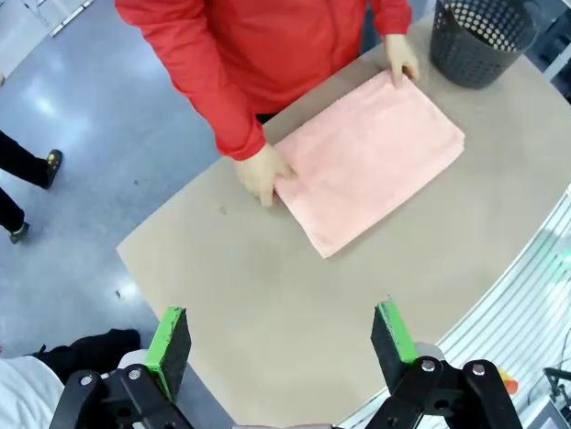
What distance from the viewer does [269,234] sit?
2.223 ft

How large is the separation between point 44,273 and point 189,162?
46.61 inches

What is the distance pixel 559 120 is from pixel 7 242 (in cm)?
295.1

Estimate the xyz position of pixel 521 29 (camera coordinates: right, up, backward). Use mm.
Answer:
(566, 445, -562)

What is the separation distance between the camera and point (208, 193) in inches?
27.99

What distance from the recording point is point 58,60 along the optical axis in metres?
2.096

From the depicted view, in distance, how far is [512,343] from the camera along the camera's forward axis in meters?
0.693

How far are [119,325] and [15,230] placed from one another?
37.86 inches

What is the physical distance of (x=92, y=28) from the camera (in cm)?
213.9

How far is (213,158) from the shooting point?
1.700 m

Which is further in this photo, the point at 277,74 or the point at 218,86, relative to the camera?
the point at 277,74

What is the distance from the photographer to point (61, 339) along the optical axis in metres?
1.580

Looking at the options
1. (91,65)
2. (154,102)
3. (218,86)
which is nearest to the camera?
(218,86)

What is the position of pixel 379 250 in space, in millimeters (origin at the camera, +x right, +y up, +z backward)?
(189, -71, -649)

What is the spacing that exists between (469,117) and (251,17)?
547 millimetres

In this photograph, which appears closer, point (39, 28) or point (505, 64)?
point (505, 64)

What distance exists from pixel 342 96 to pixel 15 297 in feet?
7.597

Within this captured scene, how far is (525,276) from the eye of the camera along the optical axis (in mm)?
727

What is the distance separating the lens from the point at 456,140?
665mm

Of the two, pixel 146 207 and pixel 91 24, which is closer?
pixel 146 207

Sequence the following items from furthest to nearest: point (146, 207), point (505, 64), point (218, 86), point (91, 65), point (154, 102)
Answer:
point (91, 65) > point (154, 102) > point (146, 207) > point (505, 64) > point (218, 86)

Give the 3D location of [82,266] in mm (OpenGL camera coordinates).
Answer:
(-1172, -298, -1657)

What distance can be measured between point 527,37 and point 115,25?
270.2 centimetres
